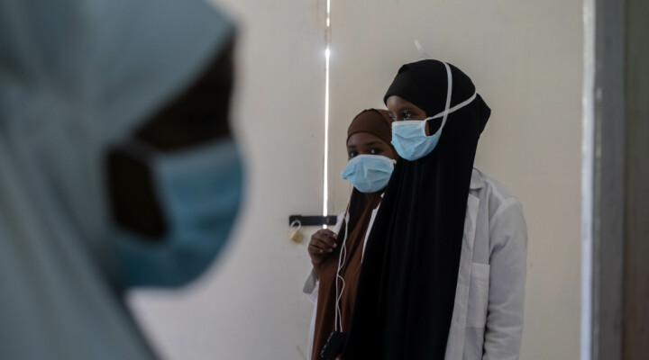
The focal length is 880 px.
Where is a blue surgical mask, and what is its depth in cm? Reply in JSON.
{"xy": [186, 215], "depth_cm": 67.4}
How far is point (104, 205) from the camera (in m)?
0.643
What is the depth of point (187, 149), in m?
0.672
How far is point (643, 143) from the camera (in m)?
0.749
